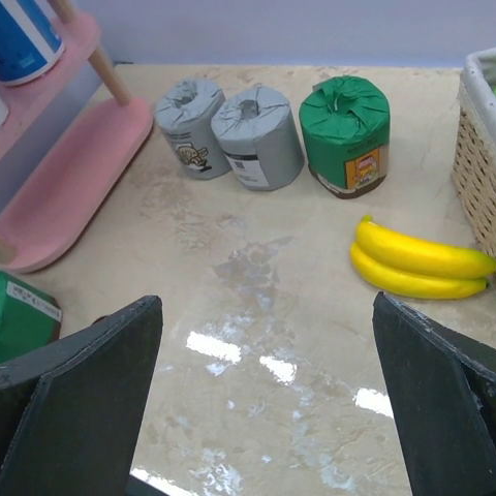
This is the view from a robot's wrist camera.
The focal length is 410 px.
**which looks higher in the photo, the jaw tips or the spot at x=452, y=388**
The jaw tips

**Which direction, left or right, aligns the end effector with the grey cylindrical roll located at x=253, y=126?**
Left

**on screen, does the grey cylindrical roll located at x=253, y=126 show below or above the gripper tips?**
Above

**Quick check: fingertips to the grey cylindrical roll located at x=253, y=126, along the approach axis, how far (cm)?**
38.3 cm

